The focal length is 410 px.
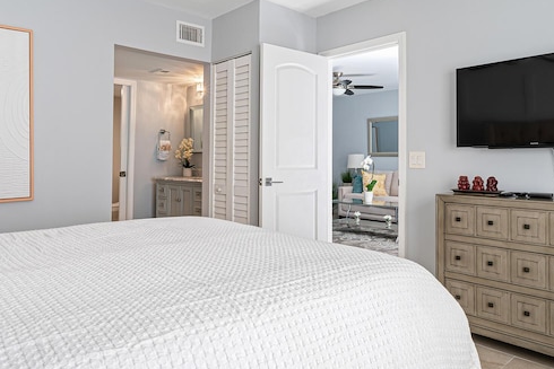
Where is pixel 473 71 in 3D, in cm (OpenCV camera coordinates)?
(136, -79, 286)

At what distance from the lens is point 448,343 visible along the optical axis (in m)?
1.24

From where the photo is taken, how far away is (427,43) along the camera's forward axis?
3.18 metres

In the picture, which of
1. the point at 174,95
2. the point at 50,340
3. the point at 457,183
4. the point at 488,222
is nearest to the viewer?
the point at 50,340

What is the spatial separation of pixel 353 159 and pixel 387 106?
1265mm

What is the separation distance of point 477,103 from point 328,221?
5.60 feet

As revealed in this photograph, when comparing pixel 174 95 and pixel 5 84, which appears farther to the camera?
pixel 174 95

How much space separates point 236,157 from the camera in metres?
3.83

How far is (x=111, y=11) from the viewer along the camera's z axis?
3427 millimetres

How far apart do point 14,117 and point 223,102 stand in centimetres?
175

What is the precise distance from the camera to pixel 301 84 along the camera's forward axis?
12.2 ft

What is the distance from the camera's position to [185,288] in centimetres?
99

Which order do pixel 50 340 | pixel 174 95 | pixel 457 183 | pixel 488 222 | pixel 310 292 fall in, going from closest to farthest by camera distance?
1. pixel 50 340
2. pixel 310 292
3. pixel 488 222
4. pixel 457 183
5. pixel 174 95

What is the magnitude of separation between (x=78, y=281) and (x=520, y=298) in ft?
7.92

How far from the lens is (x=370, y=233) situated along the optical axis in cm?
624

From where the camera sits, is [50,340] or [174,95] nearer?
[50,340]

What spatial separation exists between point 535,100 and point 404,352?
7.24 ft

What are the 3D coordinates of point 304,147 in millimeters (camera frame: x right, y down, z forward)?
(253, -345, 3774)

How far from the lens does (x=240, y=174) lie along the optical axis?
12.4 feet

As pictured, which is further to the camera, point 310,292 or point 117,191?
point 117,191

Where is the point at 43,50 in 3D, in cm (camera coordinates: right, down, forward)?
(-177, -102, 307)

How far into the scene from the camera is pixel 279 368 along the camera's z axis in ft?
2.69

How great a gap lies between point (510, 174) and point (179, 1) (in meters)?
3.03
